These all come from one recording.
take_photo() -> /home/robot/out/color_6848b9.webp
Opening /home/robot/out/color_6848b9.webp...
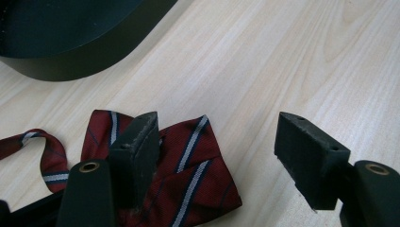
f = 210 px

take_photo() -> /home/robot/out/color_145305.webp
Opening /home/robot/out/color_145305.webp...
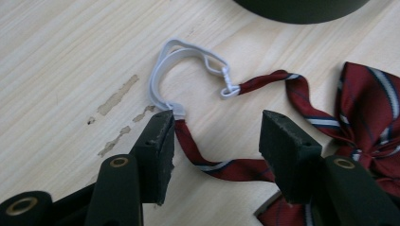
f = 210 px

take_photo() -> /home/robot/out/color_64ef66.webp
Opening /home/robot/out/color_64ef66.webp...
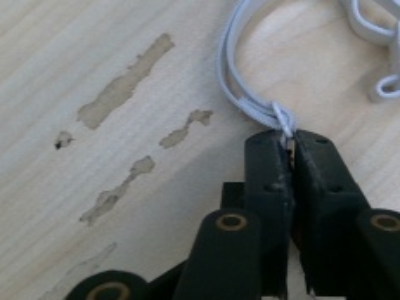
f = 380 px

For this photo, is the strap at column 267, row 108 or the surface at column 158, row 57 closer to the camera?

The strap at column 267, row 108

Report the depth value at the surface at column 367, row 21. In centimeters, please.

Around 10.9 cm

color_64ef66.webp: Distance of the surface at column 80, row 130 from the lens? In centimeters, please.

Around 12.4 cm

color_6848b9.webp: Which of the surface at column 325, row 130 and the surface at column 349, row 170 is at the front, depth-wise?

The surface at column 349, row 170

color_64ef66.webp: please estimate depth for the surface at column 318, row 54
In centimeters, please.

Around 11.2 cm

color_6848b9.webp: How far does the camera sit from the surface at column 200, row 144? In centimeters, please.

Around 13.1 cm

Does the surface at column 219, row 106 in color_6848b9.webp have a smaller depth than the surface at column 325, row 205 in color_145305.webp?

No

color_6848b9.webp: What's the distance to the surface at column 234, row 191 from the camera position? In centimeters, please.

Around 12.2 cm

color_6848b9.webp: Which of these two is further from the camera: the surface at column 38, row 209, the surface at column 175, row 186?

The surface at column 175, row 186

